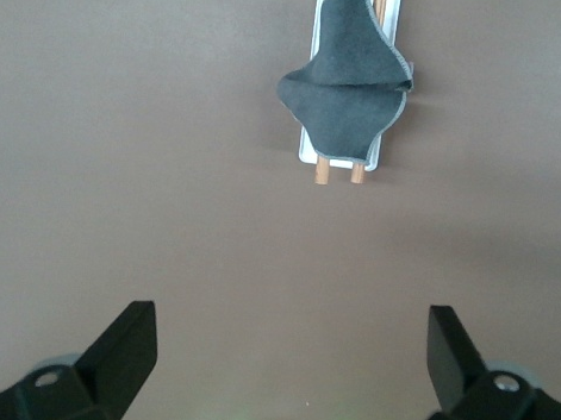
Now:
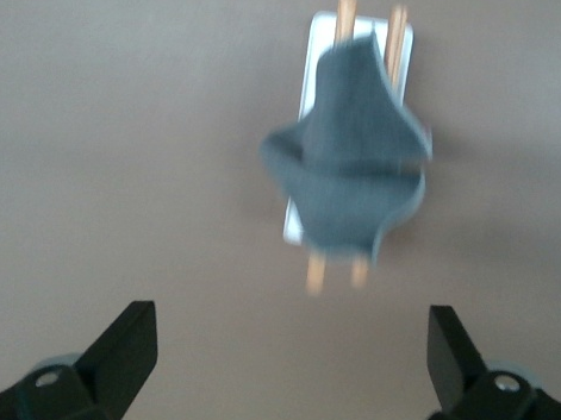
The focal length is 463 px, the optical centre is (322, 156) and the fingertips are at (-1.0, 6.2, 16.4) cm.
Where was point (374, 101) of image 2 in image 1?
[365, 31]
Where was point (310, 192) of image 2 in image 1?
[315, 106]
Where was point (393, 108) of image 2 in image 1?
[380, 37]
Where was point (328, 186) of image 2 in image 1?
[330, 99]
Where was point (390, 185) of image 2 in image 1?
[378, 99]
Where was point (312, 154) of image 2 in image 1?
[317, 76]
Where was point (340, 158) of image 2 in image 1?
[339, 79]
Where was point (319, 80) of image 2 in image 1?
[322, 19]
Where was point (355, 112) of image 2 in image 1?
[350, 40]
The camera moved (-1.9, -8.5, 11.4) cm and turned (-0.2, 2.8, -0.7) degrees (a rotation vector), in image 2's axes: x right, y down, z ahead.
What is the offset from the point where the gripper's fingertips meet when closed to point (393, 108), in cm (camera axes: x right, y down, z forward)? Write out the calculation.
Match in image 1: (380, 37)
Lens distortion: small
Without the rotation = (380, 37) rotated by (0.2, -2.8, 0.7) degrees = (359, 36)
Disparity in y = 36 - 108 = -72 px
Pixels from centre = 36 - 156 = -120 px
Depth = (focal length * move down - pixels from centre * move ahead) / disparity = (463 * (-8.5) - (-120) * 11.4) / (-72) = (-3935.5 - (-1368)) / (-72) = -2567.5 / (-72) = 35.7 cm
Right of the camera = (x - centre x) * depth / focal length = (393 - 322) * 35.7 / 463 = 5.5 cm
Down from the camera = (y - centre y) * depth / focal length = (108 - 156) * 35.7 / 463 = -3.7 cm
From the fingertips = (right, down, depth) - fingertips = (5.5, -3.7, 35.7) - (-1.0, 6.2, 16.4) = (6.5, -9.9, 19.3) cm
If I closed now, would that point be between the fingertips? no
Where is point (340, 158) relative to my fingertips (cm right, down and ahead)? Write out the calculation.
Match in image 1: (339, 79)
Lens distortion: small
Without the rotation = (339, 79) rotated by (0.2, -2.8, 0.7) degrees = (317, 77)
Disparity in y = 77 - 158 = -81 px
Pixels from centre = 77 - 156 = -79 px
Depth = (focal length * move down - pixels from centre * move ahead) / disparity = (463 * (-8.5) - (-79) * 11.4) / (-81) = (-3935.5 - (-900.6)) / (-81) = -3034.9 / (-81) = 37.5 cm
Right of the camera = (x - centre x) * depth / focal length = (340 - 322) * 37.5 / 463 = 1.5 cm
Down from the camera = (y - centre y) * depth / focal length = (158 - 156) * 37.5 / 463 = 0.2 cm
From the fingertips = (right, down, depth) - fingertips = (1.5, 0.2, 37.5) - (-1.0, 6.2, 16.4) = (2.5, -6.0, 21.1) cm
If I closed now, would that point be between the fingertips? no
